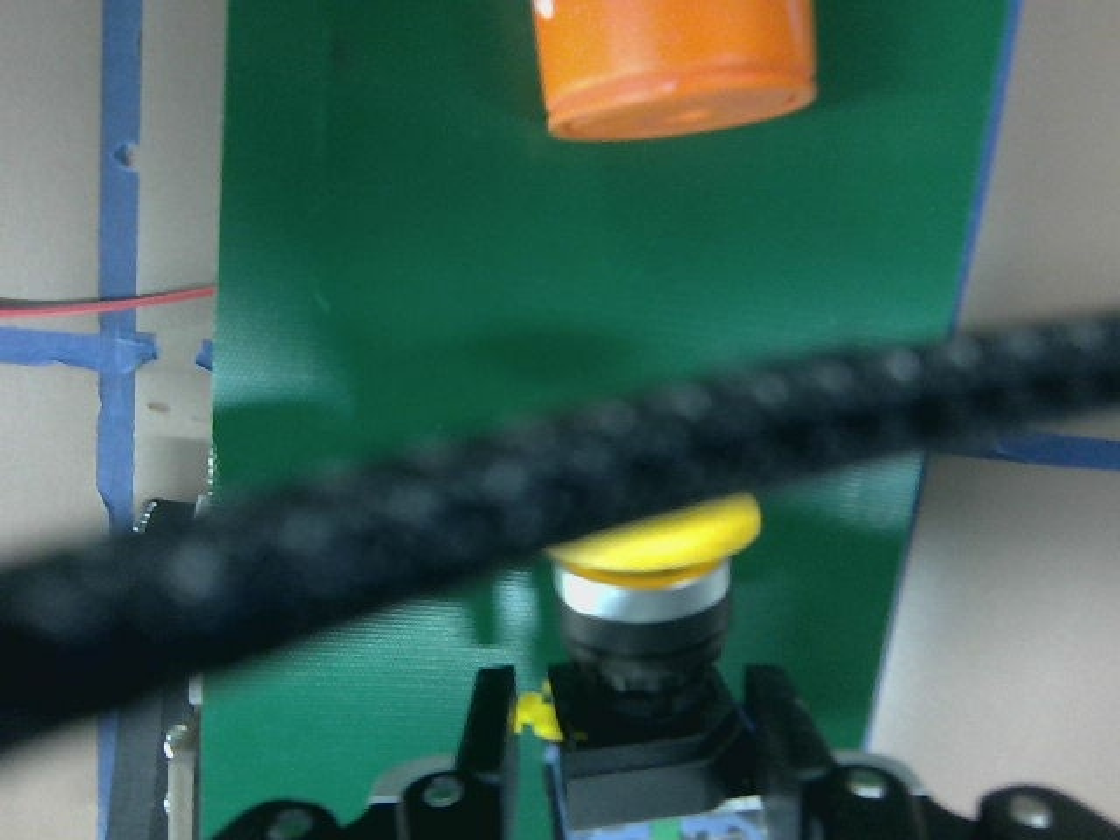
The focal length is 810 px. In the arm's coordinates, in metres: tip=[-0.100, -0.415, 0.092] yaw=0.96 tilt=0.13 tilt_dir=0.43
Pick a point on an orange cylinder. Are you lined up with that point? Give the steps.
Orange cylinder: at (632, 69)
Spot straight below the gripper: (627, 714)
Offset right in the picture ≈ 0.000 m
Offset up in the picture ≈ 0.118 m
Picture right, in the arm's axes = (cos(yaw), sin(yaw)) = (cos(0.96), sin(0.96)) = (0.574, 0.819)
Picture up, in the arm's axes = (-sin(yaw), cos(yaw)) = (-0.819, 0.574)
Move = offset right · picture right + offset up · picture up = 0.000 · (0.574, 0.819) + 0.118 · (-0.819, 0.574) = (-0.097, 0.068) m
New position = tip + move = (-0.100, -0.415) + (-0.097, 0.068) = (-0.197, -0.347) m
Length of the move = √((-0.097)² + 0.068²) = 0.118 m
Lined up (within 0.02 m)? 0.118 ≥ 0.02, so no
